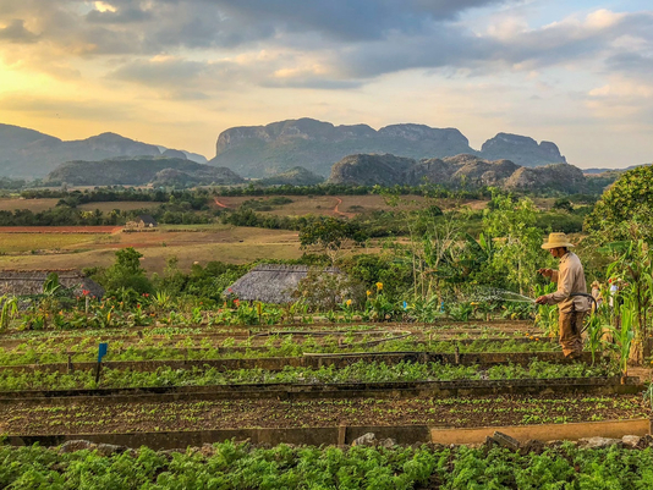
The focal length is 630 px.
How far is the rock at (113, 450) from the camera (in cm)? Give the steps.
Opposite edges: (95, 446), (127, 449)
Real size ≈ 21.5 cm
Size in the image = √((127 - 95)² + (449 - 446)²) = 32 px
Depth = focal length · real size / size in the image = 630 · 21.5 / 32 = 423.3 cm
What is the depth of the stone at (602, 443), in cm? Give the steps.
Opposite edges: (577, 442), (621, 442)
Real size ≈ 29.7 cm
Size in the image = 621 - 577 = 44 px
Depth = focal length · real size / size in the image = 630 · 29.7 / 44 = 425.2 cm
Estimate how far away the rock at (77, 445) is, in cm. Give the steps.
Opposite edges: (59, 450), (94, 444)
Real size ≈ 25.1 cm
Size in the image = √((94 - 59)² + (450 - 444)²) = 36 px
Depth = focal length · real size / size in the image = 630 · 25.1 / 36 = 439.2 cm
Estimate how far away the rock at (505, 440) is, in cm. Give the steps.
Opposite edges: (492, 435), (519, 447)
Real size ≈ 20.1 cm
Size in the image = √((519 - 492)² + (447 - 435)²) = 30 px
Depth = focal length · real size / size in the image = 630 · 20.1 / 30 = 422.1 cm
